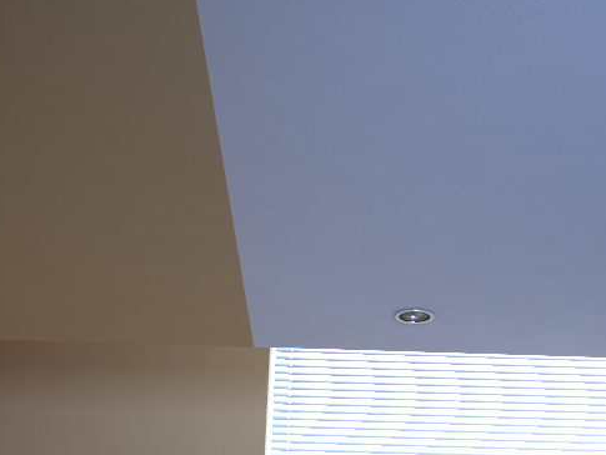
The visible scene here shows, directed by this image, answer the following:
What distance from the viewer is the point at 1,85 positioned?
397 cm

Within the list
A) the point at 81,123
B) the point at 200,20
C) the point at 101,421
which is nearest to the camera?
the point at 200,20

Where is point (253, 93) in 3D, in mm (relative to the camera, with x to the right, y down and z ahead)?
(-172, -465, 3938)

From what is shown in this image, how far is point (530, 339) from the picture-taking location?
6149 mm

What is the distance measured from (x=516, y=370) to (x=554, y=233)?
3.80 m

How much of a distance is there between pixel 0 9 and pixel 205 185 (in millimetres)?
1264

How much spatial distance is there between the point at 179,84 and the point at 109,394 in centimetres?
459

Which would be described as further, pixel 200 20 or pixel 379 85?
pixel 379 85

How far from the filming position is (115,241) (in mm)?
5156

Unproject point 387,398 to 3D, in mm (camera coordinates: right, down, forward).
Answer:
(649, 1303, 8382)

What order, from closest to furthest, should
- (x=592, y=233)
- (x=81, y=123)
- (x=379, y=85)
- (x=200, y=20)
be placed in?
(x=200, y=20) → (x=379, y=85) → (x=81, y=123) → (x=592, y=233)

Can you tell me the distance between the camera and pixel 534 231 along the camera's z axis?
16.0 feet

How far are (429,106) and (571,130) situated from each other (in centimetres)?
55

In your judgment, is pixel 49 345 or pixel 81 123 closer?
pixel 81 123

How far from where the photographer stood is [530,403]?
27.4 feet

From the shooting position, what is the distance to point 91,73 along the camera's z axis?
3873mm

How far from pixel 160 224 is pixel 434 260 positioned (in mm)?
1279

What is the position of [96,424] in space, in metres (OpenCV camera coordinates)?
(-1.48, 1.42, 7.97)

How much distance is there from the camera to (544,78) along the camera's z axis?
3763 mm

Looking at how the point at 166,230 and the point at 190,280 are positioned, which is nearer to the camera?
the point at 166,230

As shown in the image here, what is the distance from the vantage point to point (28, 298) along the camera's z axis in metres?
5.86

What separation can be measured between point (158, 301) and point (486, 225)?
6.23 feet

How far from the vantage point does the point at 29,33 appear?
3677mm
